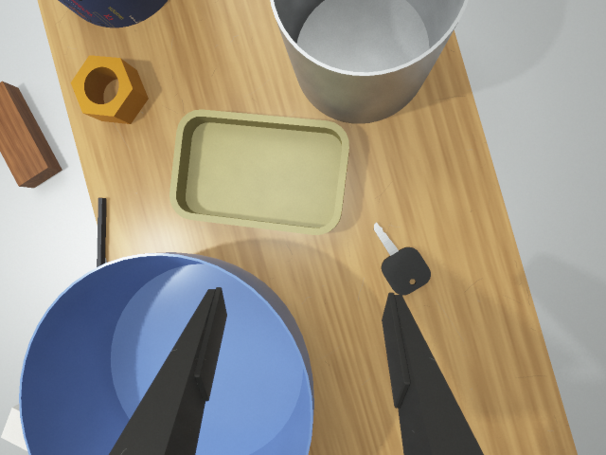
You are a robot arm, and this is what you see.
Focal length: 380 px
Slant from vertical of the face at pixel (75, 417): 10°
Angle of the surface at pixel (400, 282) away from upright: 90°
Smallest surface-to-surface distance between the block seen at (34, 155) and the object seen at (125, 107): 0.04 m
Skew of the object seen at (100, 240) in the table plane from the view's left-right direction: 88°
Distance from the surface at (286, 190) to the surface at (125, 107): 0.12 m
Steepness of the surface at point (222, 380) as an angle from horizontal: 0°
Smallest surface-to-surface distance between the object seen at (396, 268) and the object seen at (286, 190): 0.02 m
